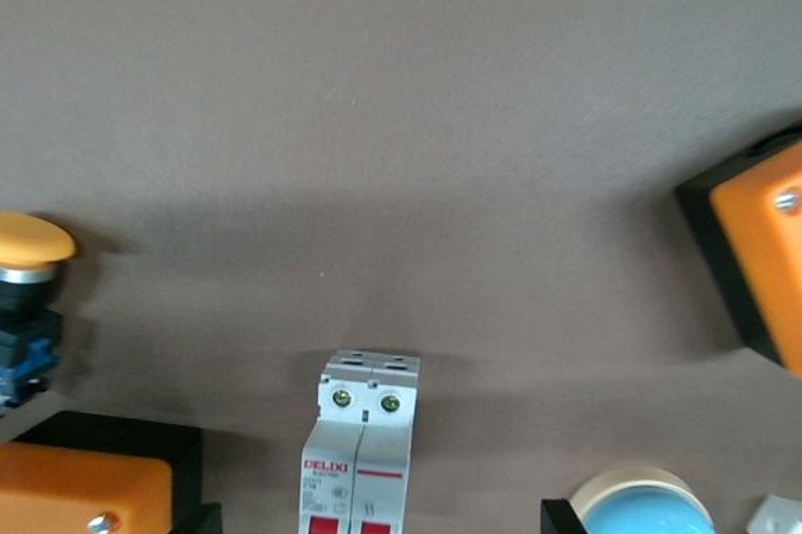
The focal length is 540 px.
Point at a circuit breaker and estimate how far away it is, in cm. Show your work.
Location: (360, 464)
Opposite edges: (301, 460), (409, 471)
Apparent size = √((409 − 301)² + (471 − 460)²) = 109 px
Physical size ≈ 3.6 cm
Depth = focal length × physical size ÷ apparent size = 540 × 3.6 ÷ 109 = 17.8 cm
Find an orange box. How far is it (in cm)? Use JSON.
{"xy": [67, 515], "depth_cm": 18.7}
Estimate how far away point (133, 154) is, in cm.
22.0
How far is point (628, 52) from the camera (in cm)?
20.2
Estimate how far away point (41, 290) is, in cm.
21.7
